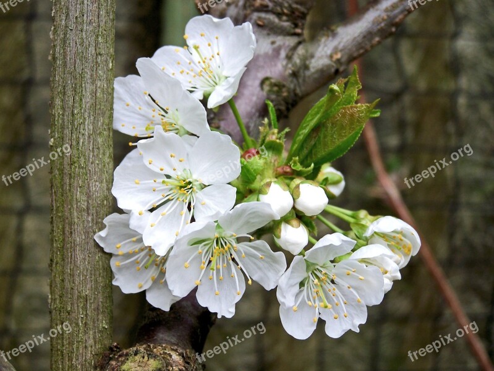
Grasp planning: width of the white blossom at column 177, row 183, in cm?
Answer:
3.3 cm.
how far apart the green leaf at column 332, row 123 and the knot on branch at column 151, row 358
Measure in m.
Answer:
0.074 m.
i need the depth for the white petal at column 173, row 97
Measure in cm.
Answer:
18.0 cm.
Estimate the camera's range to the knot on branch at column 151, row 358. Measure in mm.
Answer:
169 mm.
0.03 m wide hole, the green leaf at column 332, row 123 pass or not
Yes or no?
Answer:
Yes.
